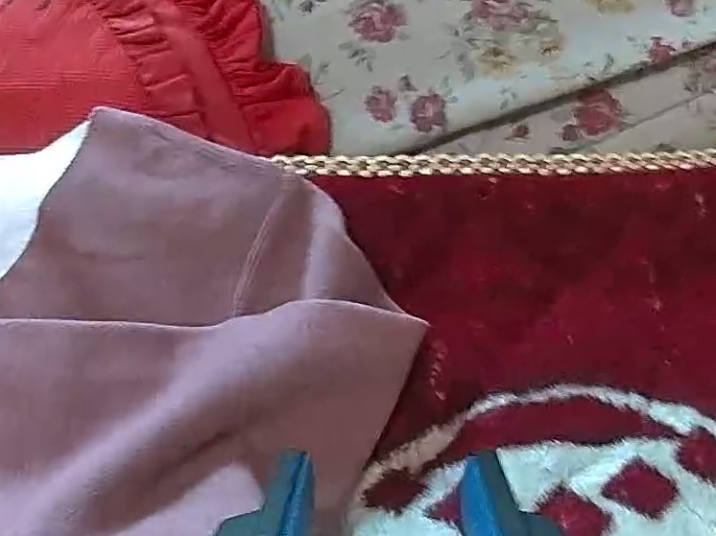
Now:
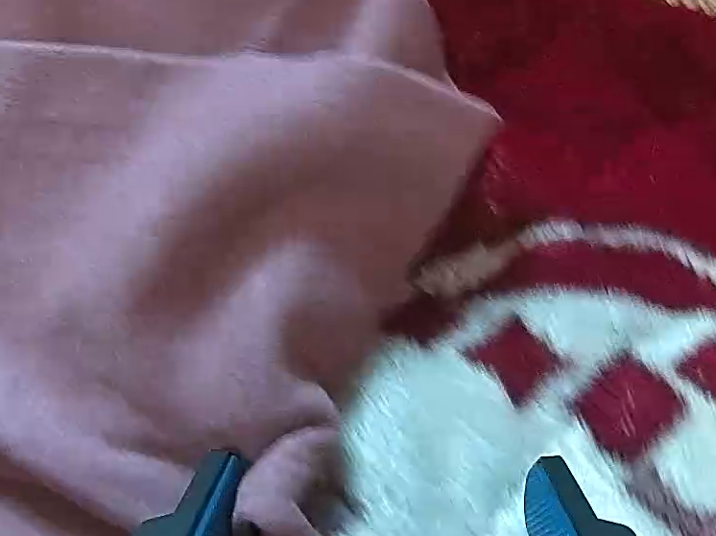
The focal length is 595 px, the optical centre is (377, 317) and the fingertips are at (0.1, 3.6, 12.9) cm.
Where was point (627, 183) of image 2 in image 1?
[545, 346]
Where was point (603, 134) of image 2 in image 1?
[518, 309]
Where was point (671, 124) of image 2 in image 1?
[577, 282]
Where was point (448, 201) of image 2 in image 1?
[396, 398]
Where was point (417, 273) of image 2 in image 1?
[386, 457]
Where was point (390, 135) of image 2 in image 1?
[341, 357]
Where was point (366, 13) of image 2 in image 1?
[310, 261]
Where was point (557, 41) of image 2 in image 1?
[468, 238]
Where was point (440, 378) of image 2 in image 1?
[410, 534]
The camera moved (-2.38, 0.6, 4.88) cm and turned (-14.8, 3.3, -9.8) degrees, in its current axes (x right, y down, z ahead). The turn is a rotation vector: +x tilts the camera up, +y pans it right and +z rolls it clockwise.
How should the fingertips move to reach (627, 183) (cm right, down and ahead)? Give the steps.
Match in image 1: (545, 346)
Lens distortion: too large to triangulate
Depth by eye ≈ 17.1 cm
Right of the camera ≈ 7.8 cm
Down from the camera ≈ -4.2 cm
Offset = (right, down, depth) - fingertips = (7.8, -4.2, 17.1) - (0.1, 3.6, 12.9) = (7.7, -7.8, 4.2) cm
Between the fingers? no
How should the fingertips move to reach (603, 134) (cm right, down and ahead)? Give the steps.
Match in image 1: (518, 309)
Lens distortion: too large to triangulate
Depth by eye ≈ 17.3 cm
Right of the camera ≈ 7.2 cm
Down from the camera ≈ -5.8 cm
Offset = (right, down, depth) - fingertips = (7.2, -5.8, 17.3) - (0.1, 3.6, 12.9) = (7.1, -9.4, 4.4) cm
Between the fingers? no
